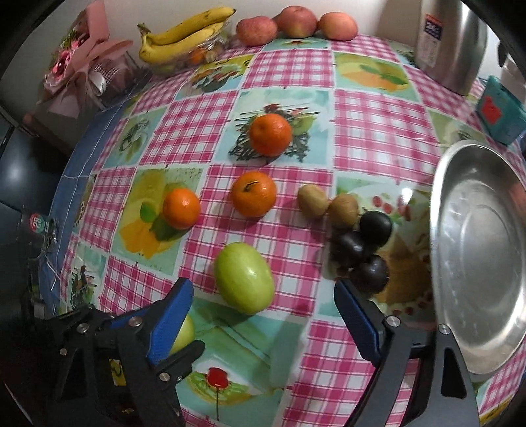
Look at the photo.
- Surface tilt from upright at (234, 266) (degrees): 83
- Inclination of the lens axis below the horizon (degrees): 66
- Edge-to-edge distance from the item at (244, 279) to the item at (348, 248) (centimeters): 4
